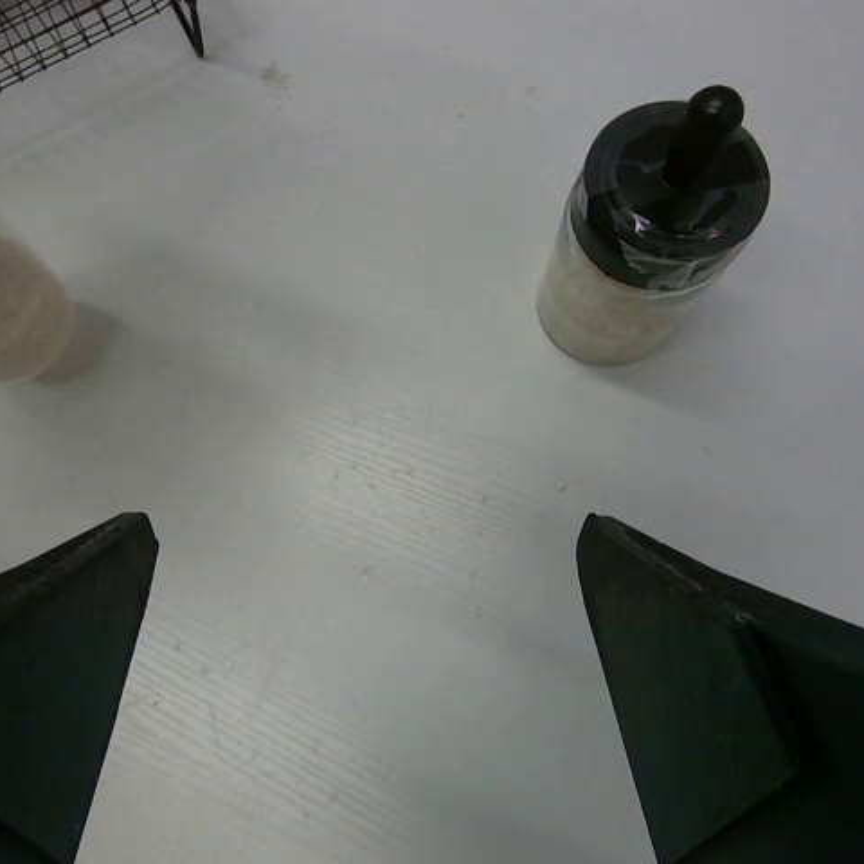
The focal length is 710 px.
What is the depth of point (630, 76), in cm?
36.6
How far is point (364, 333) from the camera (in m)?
0.350
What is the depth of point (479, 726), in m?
0.304
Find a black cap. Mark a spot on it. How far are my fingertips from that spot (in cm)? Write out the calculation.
Where the fingertips would meet: pixel (361, 528), depth ≈ 14.9 cm
Black cap: pixel (674, 193), depth ≈ 23.2 cm
Ahead = object depth - fingertip depth = 23.2 - 14.9 = 8.3 cm
Right of the fingertips ≈ 10.3 cm
Down from the fingertips ≈ -9.8 cm
Distance = sqrt(ahead^2 + right^2 + down^2) = sqrt(8.3^2 + 10.3^2 + (-9.8)^2) = 16.5 cm
